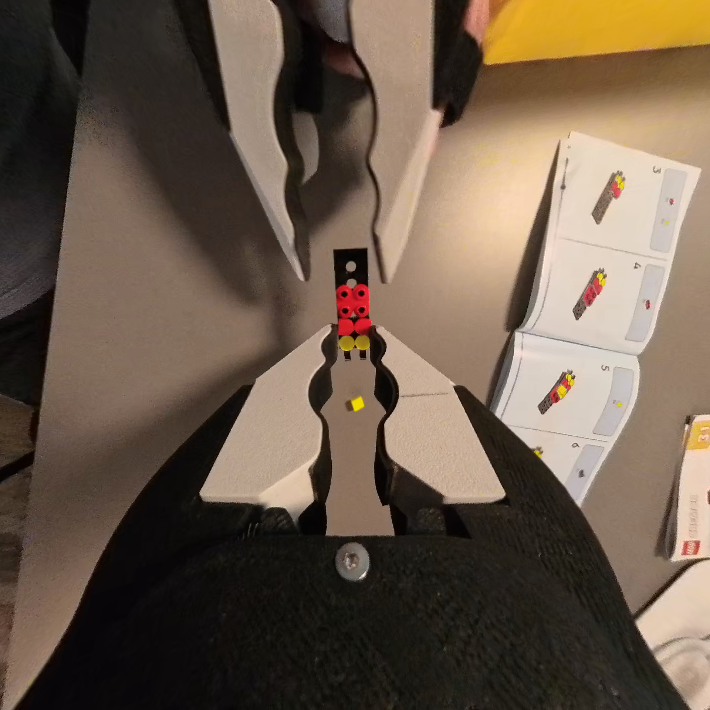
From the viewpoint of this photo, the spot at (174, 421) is 20.9 cm away.
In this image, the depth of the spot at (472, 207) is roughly 19.9 cm.
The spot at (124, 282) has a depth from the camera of 18.9 cm.
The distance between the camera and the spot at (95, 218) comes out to 18.0 cm.
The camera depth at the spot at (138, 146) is 17.5 cm.
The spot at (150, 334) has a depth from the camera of 19.6 cm.
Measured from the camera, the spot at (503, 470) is 6.9 cm away.
